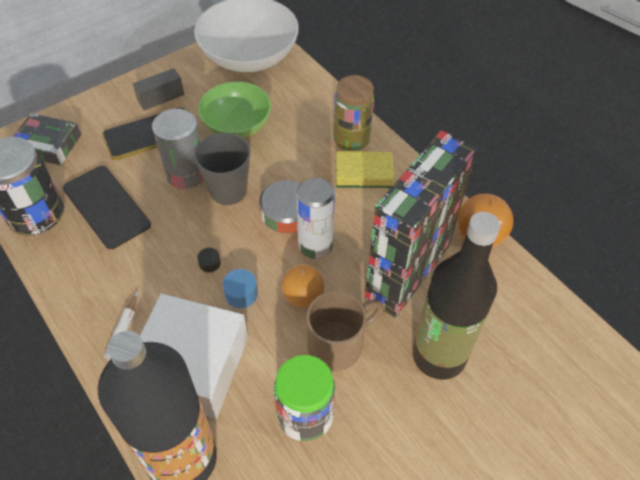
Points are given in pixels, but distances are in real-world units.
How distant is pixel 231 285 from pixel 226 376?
14.0cm

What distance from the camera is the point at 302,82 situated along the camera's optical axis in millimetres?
1243

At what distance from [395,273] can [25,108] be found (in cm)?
85.4

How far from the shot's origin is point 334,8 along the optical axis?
2.44 m

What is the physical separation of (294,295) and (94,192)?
1.278 feet

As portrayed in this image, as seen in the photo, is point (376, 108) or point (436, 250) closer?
point (436, 250)

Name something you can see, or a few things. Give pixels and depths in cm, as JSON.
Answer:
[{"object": "can", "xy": [178, 147], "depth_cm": 100.8}, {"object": "bottle", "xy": [457, 303], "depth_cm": 74.9}]

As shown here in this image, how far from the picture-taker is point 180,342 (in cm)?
85.8

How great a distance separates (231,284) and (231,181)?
164 mm

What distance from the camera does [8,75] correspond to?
1.24 meters

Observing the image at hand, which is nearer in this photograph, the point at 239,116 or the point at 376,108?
the point at 239,116

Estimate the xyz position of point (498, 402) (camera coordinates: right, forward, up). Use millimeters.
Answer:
(236, 886, -215)

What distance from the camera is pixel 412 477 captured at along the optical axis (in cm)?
82.9

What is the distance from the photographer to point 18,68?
1.24 metres

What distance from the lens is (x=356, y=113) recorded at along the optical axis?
1.07m

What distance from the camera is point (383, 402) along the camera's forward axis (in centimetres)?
88.5

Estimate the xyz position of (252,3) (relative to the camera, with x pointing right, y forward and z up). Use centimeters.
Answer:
(-13.1, 129.8, 45.8)

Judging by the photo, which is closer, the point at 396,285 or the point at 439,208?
the point at 439,208
